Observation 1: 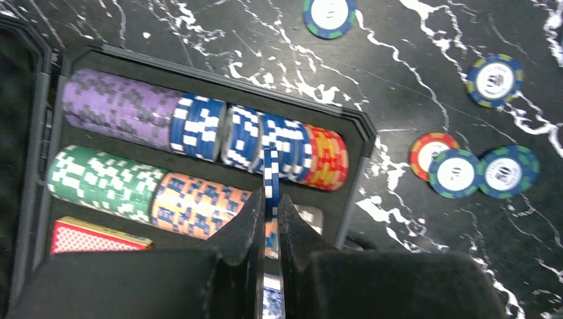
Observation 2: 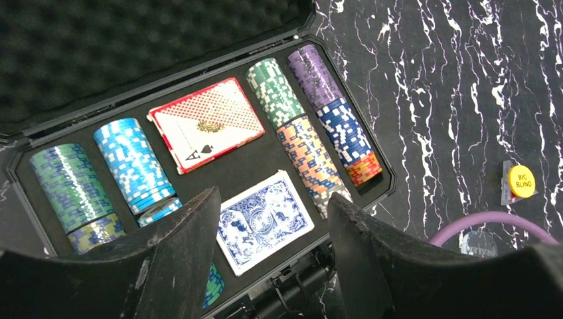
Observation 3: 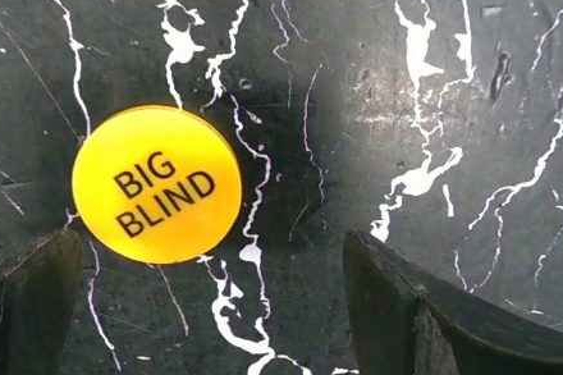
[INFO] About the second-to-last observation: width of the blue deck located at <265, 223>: 9cm.
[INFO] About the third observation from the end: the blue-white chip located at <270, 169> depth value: 14cm.
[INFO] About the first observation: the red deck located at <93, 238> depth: 19cm.
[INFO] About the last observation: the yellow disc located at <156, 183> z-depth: 16cm.
